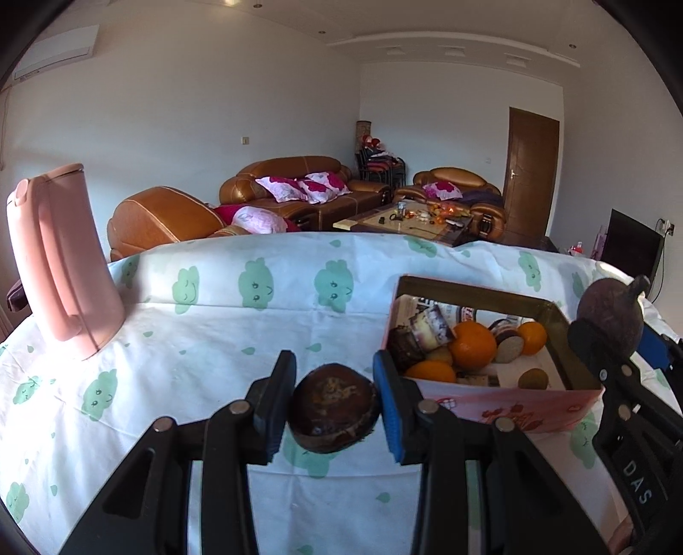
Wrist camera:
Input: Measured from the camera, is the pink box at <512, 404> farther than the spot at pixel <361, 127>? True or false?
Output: False.
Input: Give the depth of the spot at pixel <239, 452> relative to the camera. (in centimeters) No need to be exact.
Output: Roughly 6 centimeters from the viewpoint.
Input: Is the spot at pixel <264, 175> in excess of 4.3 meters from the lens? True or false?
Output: False.
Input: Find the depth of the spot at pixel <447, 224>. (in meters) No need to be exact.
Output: The spot at pixel <447, 224> sits about 1.84 meters away.
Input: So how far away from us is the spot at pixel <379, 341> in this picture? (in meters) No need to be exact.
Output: Estimated at 0.25 meters.
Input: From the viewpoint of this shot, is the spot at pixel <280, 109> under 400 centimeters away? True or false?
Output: True.
